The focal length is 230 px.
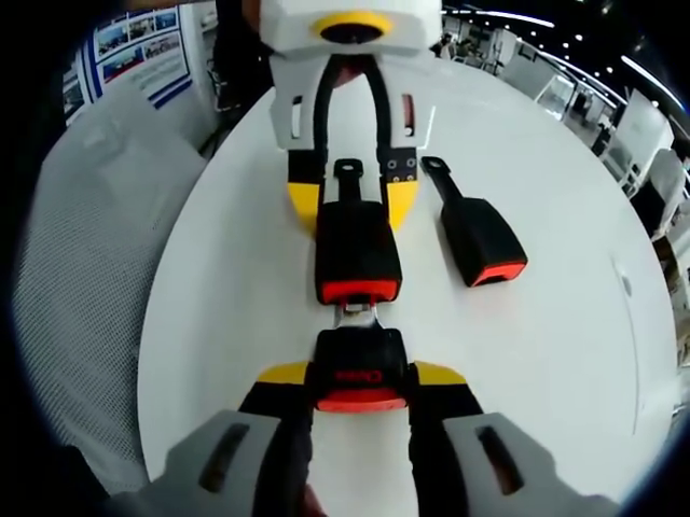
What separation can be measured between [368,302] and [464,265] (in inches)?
2.93

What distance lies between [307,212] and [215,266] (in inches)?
3.51

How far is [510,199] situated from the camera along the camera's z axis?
20.5 centimetres

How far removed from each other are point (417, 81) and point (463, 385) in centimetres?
15.6

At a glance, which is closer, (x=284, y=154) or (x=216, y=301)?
(x=216, y=301)

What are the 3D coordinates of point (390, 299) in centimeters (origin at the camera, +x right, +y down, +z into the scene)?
(2.3, 2.2, 13.8)

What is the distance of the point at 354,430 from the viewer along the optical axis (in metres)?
0.107

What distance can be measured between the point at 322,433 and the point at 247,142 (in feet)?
1.090

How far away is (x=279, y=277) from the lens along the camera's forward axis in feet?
0.514

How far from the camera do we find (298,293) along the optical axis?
0.495ft

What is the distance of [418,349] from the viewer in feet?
0.433

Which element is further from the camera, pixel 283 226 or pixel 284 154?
pixel 284 154

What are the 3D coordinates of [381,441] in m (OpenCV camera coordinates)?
(0.016, 0.104, 0.103)

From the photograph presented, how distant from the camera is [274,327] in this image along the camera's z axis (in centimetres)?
13.8

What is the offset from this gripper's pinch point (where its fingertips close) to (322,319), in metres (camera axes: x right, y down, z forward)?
(-0.023, -0.026, 0.017)

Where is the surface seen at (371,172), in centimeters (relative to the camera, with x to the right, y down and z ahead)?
(1.8, -9.1, 21.5)

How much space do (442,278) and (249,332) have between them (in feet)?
0.459

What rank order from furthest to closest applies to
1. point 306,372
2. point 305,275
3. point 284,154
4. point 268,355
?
point 284,154 → point 305,275 → point 268,355 → point 306,372

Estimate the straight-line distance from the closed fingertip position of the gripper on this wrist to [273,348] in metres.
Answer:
0.056

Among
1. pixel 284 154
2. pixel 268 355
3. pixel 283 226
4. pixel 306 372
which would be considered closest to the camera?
pixel 306 372

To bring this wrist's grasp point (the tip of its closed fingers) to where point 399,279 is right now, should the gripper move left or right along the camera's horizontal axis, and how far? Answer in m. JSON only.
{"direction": "right", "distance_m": 0.022}

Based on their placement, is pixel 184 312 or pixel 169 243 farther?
pixel 169 243

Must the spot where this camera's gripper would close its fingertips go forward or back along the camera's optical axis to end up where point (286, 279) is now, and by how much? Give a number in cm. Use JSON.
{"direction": "forward", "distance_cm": 3.1}

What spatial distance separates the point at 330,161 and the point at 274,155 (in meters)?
0.070

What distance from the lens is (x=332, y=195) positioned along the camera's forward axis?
0.198 m

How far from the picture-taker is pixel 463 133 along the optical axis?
0.280m

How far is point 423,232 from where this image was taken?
178mm
